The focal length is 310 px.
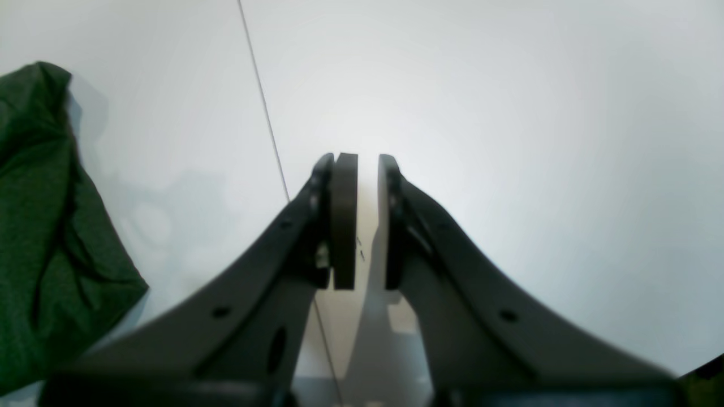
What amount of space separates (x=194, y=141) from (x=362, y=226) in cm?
12.6

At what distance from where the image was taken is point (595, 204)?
0.178 m

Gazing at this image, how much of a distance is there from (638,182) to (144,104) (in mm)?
317

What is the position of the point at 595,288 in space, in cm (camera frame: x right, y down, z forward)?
(13.1, 4.8, 17.4)

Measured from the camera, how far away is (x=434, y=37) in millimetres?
197

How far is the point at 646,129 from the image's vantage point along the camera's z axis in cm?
17.9

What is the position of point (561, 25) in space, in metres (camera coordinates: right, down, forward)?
(0.123, -0.111, 0.190)

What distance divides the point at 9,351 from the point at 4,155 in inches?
4.70

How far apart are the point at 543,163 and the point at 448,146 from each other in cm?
5.6

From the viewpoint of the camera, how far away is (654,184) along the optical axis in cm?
17.6

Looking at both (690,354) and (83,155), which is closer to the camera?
(690,354)

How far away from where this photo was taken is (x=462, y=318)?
0.061m

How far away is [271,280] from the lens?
65 millimetres

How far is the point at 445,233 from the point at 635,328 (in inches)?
6.66

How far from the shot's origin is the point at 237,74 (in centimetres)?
20.8

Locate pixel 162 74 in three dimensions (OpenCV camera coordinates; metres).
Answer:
(-0.139, -0.090, 0.213)

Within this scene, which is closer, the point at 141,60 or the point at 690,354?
the point at 690,354

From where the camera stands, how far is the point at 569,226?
0.586 ft

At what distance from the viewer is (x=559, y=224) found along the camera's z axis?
0.588ft
